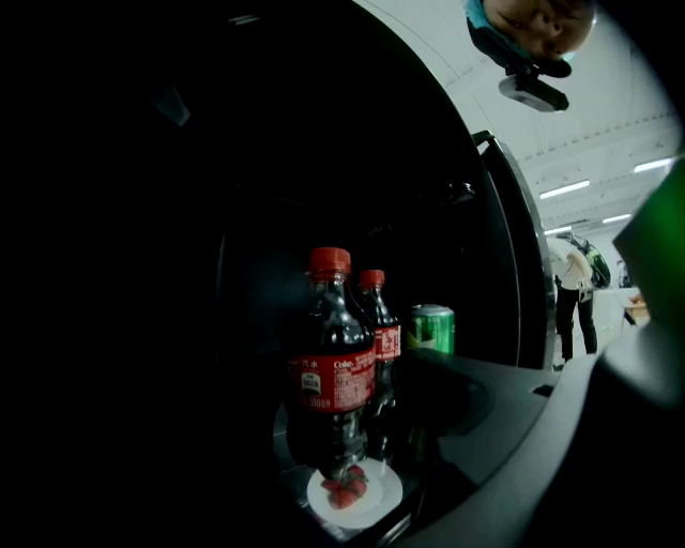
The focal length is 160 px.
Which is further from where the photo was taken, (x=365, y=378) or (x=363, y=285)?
(x=363, y=285)

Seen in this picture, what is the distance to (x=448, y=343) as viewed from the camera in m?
0.16

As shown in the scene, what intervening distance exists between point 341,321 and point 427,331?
0.445ft

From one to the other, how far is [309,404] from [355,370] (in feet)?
0.11

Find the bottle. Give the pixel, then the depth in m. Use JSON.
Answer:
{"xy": [332, 364], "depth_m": 0.076}

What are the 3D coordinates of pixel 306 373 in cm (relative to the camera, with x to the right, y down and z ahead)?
(-2.1, 5.3, 7.6)

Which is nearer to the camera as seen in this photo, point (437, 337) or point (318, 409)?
point (318, 409)

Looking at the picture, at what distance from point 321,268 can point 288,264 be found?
20.8 centimetres

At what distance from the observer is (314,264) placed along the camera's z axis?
0.324 ft

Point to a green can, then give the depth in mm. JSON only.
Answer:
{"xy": [434, 329], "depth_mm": 169}

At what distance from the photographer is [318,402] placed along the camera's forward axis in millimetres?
73

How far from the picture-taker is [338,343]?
8.0 cm

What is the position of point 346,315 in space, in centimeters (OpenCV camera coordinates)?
(0.0, 2.4, 9.0)

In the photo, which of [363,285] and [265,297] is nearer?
[363,285]

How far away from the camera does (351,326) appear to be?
0.285 feet

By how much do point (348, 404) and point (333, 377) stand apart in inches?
0.76

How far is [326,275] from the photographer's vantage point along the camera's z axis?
0.318 feet

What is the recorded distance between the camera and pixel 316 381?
0.245 ft

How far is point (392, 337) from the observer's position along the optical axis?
0.14 metres
